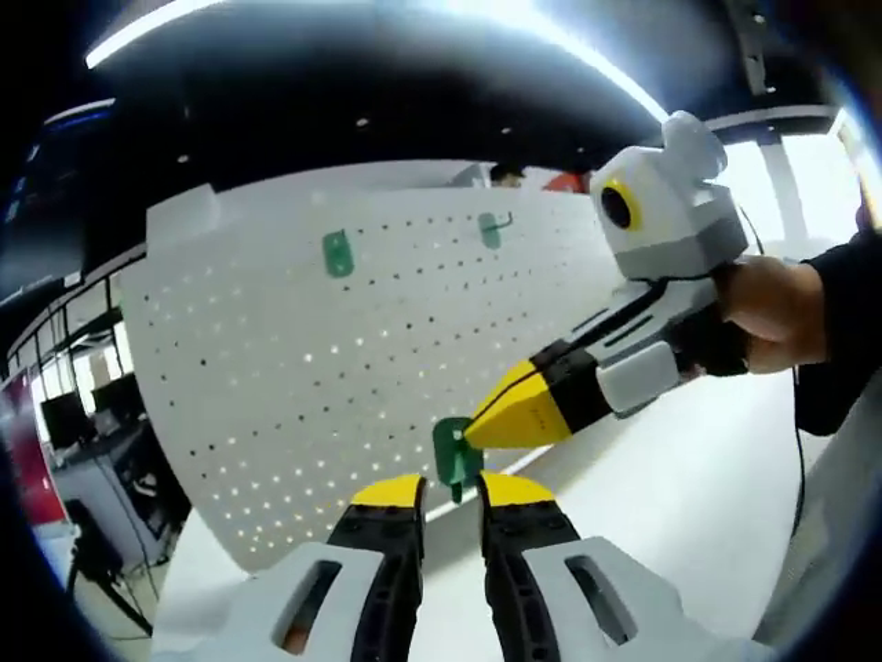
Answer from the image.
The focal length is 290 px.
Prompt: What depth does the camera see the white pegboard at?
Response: The depth is 23.9 cm.

